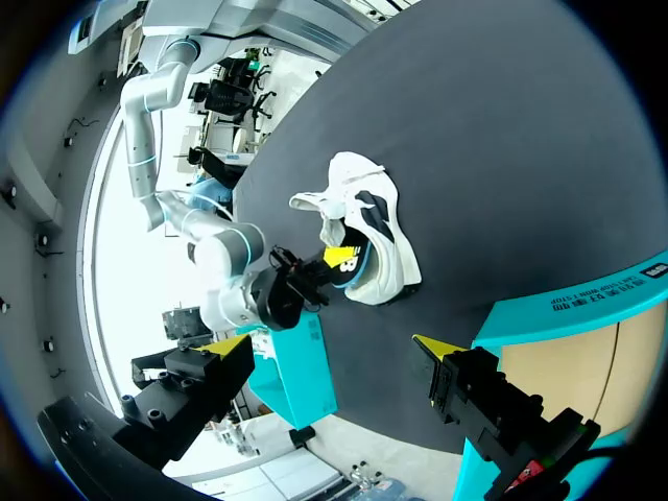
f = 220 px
Need to know if the point at (162, 249) is further from the camera than the point at (289, 91). Write 1 for yes and 0 for no. 1
Say the depth of the point at (161, 317). 2.26 m.
What's the depth of the point at (358, 350) in this frame? 0.45 m.
Measure how far the point at (305, 366) and the point at (433, 305) are from each other. 0.34 m.
What's the length of the vector from the point at (161, 317) to the point at (289, 91)? 3.38 m.
What's the camera depth reading for the point at (305, 366)? 0.49 m.
Which is closer to where the photo was taken from, the point at (433, 305) or the point at (279, 433)? The point at (433, 305).
